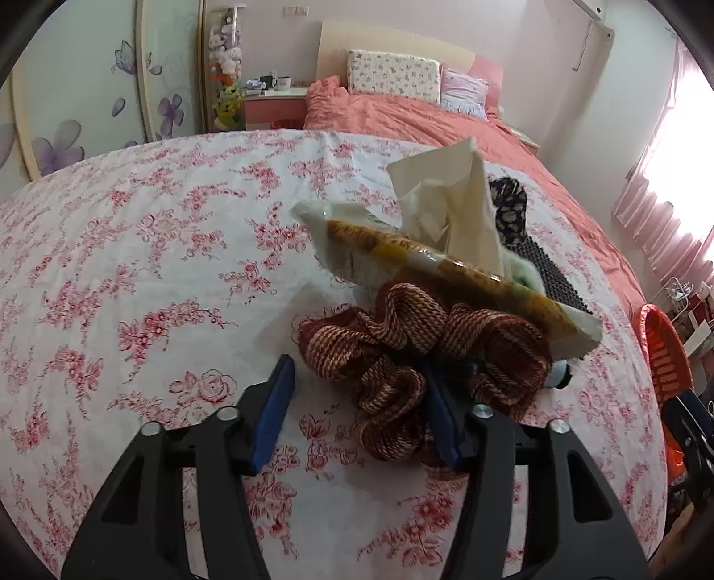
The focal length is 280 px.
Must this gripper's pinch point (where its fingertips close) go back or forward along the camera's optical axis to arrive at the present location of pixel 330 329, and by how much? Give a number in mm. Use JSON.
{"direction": "back", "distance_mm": 26}

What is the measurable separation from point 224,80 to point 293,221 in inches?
79.75

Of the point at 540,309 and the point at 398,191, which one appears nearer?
the point at 540,309

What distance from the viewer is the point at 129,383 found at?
4.03 inches

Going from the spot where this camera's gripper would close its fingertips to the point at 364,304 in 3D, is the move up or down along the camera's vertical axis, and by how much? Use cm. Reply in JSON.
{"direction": "up", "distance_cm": 2.7}

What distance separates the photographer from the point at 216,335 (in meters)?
0.131

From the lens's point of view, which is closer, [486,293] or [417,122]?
[486,293]

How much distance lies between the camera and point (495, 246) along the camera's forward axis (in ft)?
0.408

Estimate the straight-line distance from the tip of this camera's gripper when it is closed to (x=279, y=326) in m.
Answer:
0.044

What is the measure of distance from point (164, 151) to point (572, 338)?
425mm

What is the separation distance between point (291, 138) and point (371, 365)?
0.299 m

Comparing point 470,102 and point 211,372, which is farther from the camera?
point 470,102

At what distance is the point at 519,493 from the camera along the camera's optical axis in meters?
0.097

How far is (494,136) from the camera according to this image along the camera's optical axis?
1398mm

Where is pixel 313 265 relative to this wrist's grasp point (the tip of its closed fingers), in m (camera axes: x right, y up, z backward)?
(-0.026, 0.051, -0.040)

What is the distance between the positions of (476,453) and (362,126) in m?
1.248

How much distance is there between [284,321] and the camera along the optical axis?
0.470 ft

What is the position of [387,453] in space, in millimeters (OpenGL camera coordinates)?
(12, -62, -93)

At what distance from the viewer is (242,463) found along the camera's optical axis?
2.29 inches

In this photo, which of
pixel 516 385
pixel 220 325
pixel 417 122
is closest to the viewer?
pixel 516 385

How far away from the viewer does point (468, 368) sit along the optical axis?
0.093 metres

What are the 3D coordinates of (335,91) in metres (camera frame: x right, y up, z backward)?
(-0.117, 1.201, -1.335)

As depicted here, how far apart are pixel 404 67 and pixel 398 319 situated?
6.759 ft

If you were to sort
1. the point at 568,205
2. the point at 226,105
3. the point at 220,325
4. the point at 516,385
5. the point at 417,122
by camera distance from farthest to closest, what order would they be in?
the point at 226,105 > the point at 417,122 > the point at 568,205 > the point at 220,325 > the point at 516,385

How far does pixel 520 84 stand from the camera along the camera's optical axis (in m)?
1.631

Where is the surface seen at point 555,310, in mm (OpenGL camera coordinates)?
(79, -8, -87)

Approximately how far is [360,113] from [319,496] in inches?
57.06
